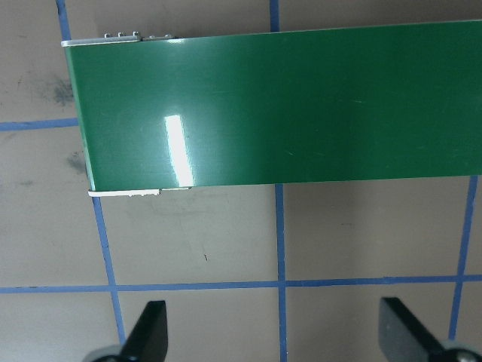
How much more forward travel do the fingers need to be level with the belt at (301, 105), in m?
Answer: 0.205 m
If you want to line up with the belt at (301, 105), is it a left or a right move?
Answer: right
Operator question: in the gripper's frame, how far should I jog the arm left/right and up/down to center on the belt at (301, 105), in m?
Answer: right by 0.047 m, up by 0.114 m
